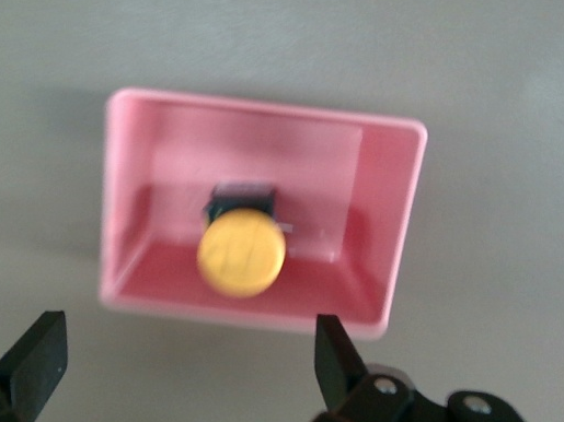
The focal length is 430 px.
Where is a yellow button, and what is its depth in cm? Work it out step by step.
Position in the image: (243, 245)
Opposite edges: (210, 284), (273, 222)
Size in the image = √((273 − 210)² + (284 − 222)²) = 88 px
Real size ≈ 4.3 cm
Depth = focal length × real size / size in the image = 430 × 4.3 / 88 = 21.0 cm
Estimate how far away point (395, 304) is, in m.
0.282
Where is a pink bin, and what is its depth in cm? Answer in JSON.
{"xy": [343, 170], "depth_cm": 26.4}
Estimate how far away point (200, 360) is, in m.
0.296
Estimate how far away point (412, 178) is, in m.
0.200
